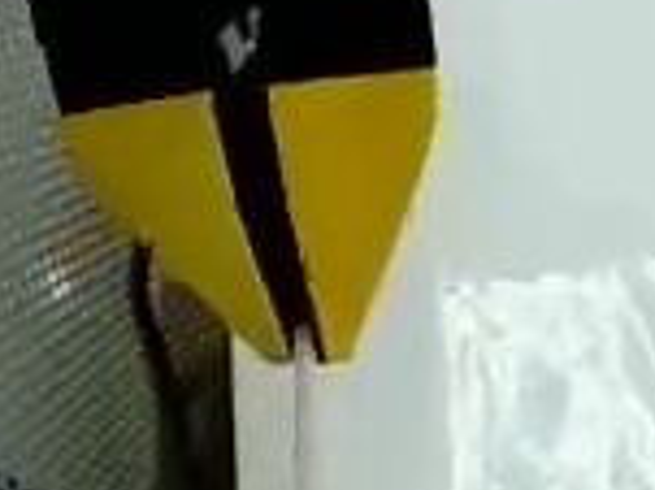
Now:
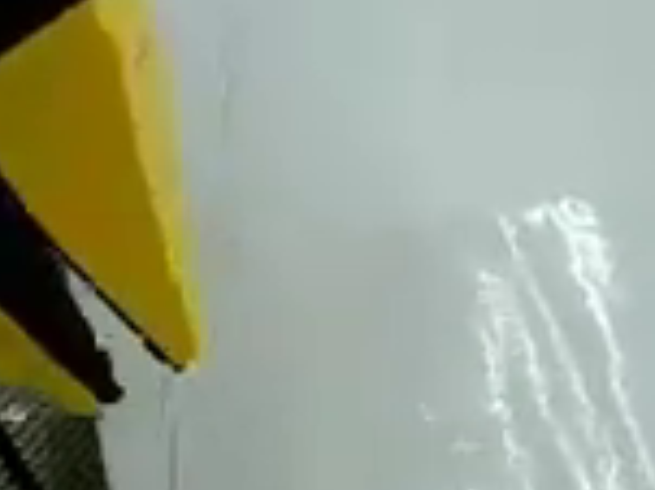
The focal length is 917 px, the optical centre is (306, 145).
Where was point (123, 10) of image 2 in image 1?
moved
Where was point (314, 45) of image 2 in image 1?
out of view
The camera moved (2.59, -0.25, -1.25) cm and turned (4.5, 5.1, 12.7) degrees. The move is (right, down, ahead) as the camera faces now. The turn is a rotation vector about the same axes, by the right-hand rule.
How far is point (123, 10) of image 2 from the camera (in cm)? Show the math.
Match in image 1: it moved, so can't triangulate
Depth by eye ≈ 10.7 cm
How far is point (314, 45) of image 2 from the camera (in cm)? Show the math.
Match in image 1: out of view, so can't triangulate
Depth by eye ≈ 30.2 cm
